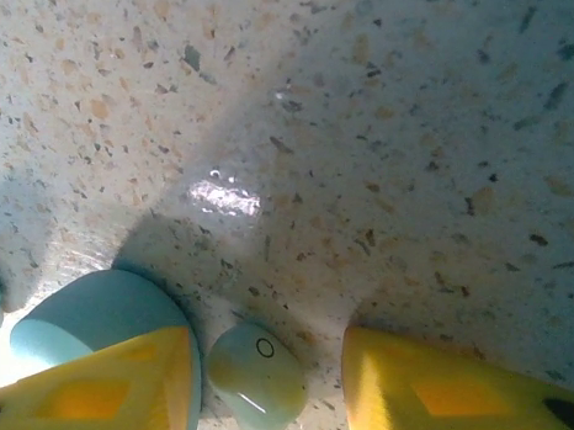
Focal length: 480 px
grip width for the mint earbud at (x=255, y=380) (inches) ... 0.6
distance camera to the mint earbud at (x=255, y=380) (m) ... 0.094
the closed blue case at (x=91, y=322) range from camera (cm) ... 9.7
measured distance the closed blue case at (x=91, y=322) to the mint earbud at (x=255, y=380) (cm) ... 3.5
